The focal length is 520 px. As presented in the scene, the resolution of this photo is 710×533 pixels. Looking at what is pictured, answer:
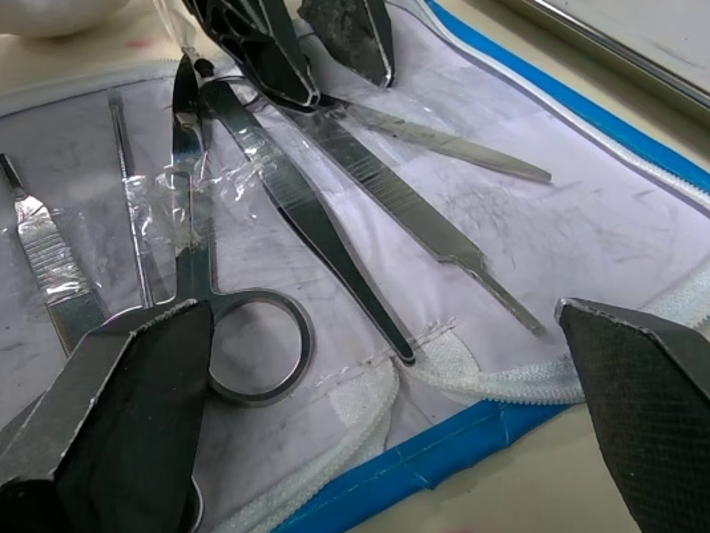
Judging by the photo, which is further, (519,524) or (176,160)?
(176,160)

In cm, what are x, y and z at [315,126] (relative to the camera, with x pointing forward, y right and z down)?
(15.3, -1.2, -4.1)

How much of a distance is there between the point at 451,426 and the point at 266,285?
49 mm

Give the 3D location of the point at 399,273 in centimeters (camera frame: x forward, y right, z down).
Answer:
(11.7, 1.0, 0.2)

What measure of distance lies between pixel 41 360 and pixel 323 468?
0.060m

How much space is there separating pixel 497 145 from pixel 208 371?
97mm

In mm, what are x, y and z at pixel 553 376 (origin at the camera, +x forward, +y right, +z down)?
(99, 37, 21)

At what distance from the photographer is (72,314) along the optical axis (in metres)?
0.108

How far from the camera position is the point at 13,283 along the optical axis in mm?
112

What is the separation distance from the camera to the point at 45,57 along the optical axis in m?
0.189

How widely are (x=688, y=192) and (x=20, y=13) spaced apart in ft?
0.753

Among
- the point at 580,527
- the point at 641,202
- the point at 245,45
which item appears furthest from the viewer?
the point at 245,45

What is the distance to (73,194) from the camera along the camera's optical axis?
0.134 meters

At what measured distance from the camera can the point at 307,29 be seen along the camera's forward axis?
186mm

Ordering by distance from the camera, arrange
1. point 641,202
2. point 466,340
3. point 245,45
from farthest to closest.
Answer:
point 245,45, point 641,202, point 466,340

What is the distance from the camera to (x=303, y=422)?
95 mm

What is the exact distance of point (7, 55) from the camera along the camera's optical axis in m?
0.193

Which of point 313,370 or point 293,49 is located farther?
point 293,49

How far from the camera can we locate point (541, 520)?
85mm

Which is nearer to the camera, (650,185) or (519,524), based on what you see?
(519,524)

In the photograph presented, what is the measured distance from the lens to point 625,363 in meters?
0.080

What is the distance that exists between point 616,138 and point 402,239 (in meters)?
0.069

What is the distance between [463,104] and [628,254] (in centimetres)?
6.8
